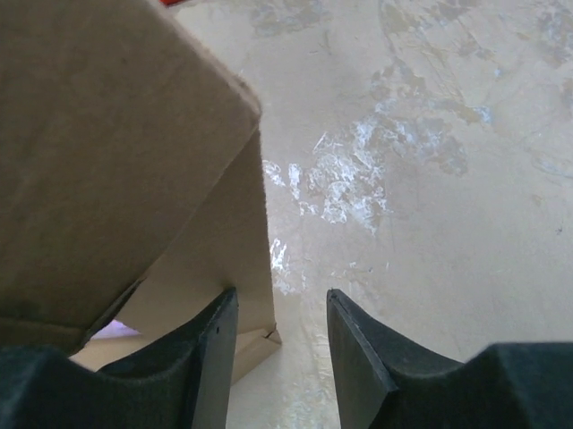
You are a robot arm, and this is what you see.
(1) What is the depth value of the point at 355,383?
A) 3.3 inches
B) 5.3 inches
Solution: A
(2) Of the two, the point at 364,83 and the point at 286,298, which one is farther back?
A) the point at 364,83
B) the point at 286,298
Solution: A
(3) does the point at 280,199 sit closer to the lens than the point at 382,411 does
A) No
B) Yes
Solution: A
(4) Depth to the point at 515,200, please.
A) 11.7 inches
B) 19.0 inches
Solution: A
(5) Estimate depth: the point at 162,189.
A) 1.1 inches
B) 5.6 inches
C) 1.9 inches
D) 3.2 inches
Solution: D
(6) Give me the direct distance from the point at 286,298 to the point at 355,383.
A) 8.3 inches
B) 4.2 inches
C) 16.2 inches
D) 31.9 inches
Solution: A
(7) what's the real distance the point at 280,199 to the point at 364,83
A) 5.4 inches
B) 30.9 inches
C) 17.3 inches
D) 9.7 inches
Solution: A
